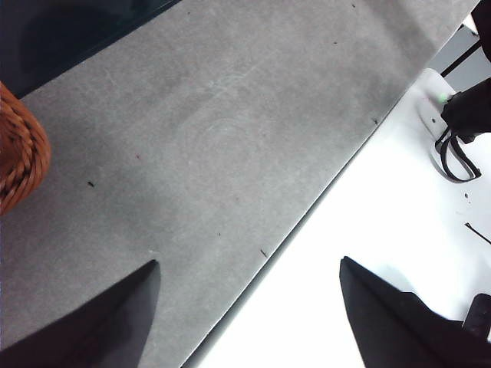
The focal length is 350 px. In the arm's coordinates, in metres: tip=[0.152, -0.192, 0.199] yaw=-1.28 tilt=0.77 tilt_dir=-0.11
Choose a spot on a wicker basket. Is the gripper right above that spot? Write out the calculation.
Wicker basket: at (24, 145)
Where the gripper would land: (175, 290)
Error right in the picture ~ -0.105 m
Error up in the picture ~ 0.079 m
Picture right, in the arm's axes = (cos(yaw), sin(yaw)) = (cos(-1.28), sin(-1.28)) = (0.287, -0.958)
Picture up, in the arm's axes = (-sin(yaw), cos(yaw)) = (0.958, 0.287)
Move = error right * picture right + error up * picture up = -0.105 * (0.287, -0.958) + 0.079 * (0.958, 0.287) = (0.046, 0.123) m
Target = tip + move = (0.152, -0.192) + (0.046, 0.123) = (0.198, -0.069) m
Length of the move = sqrt(0.046**2 + 0.123**2) = 0.131 m
Lined up (within 0.02 m)? 0.131 >= 0.02, so no
